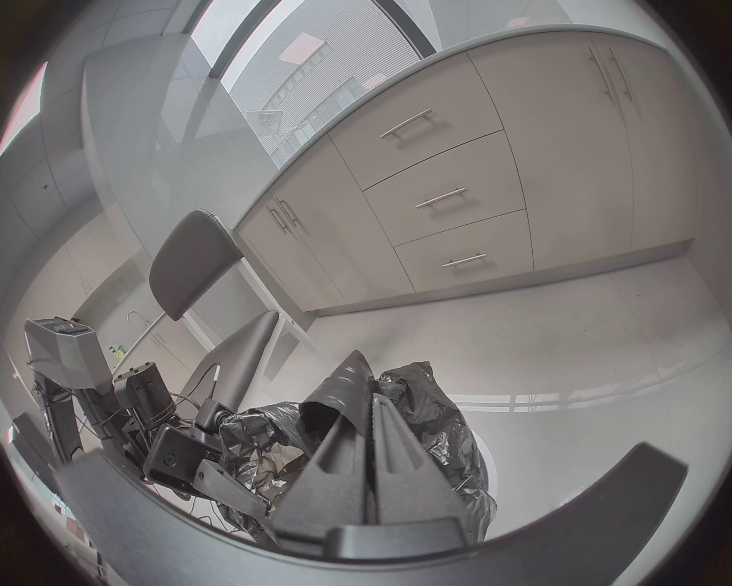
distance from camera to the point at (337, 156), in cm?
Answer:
Roughly 54.3 cm from the viewpoint.
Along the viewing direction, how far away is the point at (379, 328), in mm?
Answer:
About 937 mm from the camera.
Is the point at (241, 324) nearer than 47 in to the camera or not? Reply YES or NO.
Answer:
YES
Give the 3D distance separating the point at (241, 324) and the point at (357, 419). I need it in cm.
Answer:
That's roughly 111.2 cm.
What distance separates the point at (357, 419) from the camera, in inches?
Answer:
About 2.6 in.
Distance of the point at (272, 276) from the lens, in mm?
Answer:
It's about 1146 mm away.
